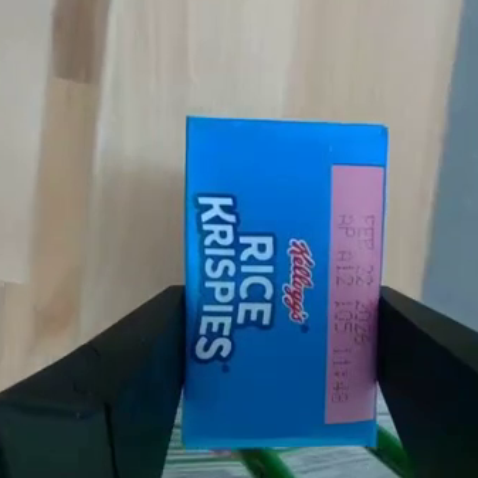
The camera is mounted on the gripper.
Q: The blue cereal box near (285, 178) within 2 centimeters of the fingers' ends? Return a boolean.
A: False
